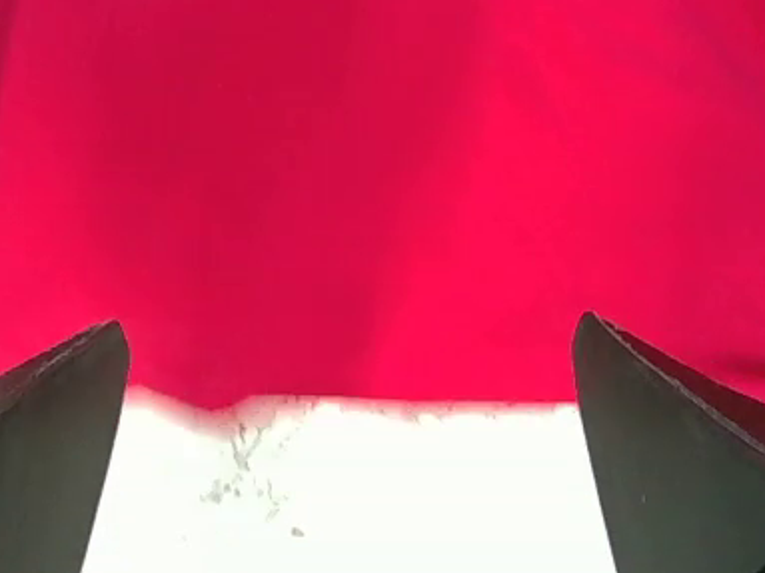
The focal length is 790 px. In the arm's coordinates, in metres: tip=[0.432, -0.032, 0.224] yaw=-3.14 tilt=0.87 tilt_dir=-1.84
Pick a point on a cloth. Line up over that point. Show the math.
Cloth: at (390, 64)
Spot straight below the gripper: (213, 258)
Offset right in the picture ≈ 0.080 m
Offset up in the picture ≈ 0.088 m
Picture right, in the arm's axes = (cos(yaw), sin(yaw)) = (cos(-3.14), sin(-3.14)) = (-1.000, -0.002)
Picture up, in the arm's axes = (-sin(yaw), cos(yaw)) = (0.002, -1.000)
Move = offset right × picture right + offset up × picture up = 0.080 × (-1.000, -0.002) + 0.088 × (0.002, -1.000) = (-0.080, -0.088) m
Target = tip + move = (0.432, -0.032) + (-0.080, -0.088) = (0.352, -0.120) m
Distance to move = √((-0.080)² + (-0.088)²) = 0.119 m
Lined up to begin with (within 0.02 m)? 0.119 ≥ 0.02, so no
